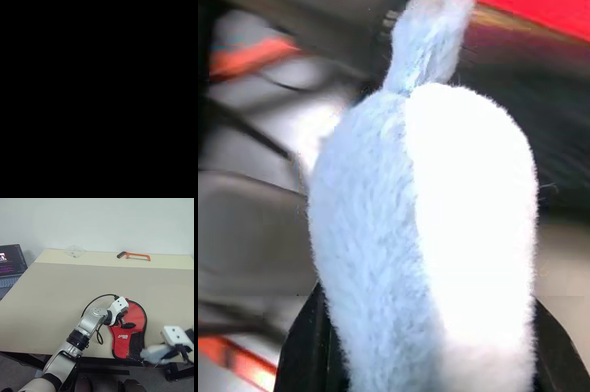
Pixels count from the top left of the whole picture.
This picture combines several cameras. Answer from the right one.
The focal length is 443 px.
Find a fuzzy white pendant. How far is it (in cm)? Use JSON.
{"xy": [432, 264], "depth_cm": 6.0}
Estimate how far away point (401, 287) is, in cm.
6.0
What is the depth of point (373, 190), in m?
0.06
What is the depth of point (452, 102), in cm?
6.8
